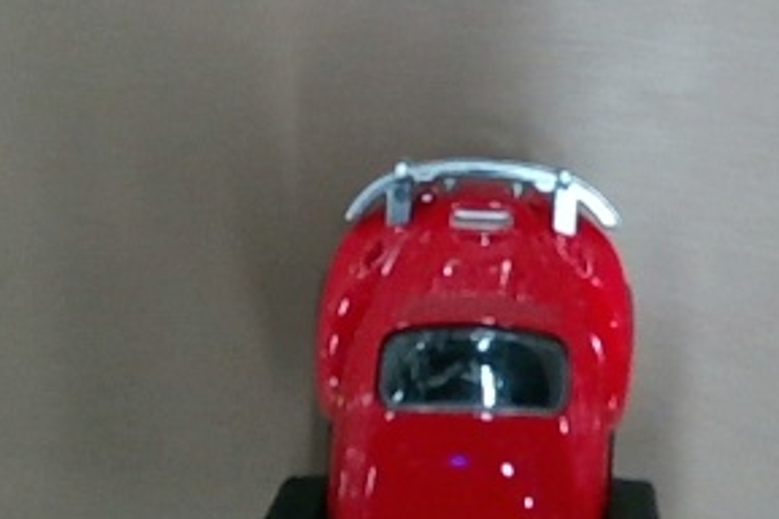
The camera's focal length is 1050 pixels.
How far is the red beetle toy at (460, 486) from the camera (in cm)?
13.5
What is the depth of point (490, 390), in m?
0.133
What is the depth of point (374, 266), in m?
0.146
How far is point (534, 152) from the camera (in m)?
0.180
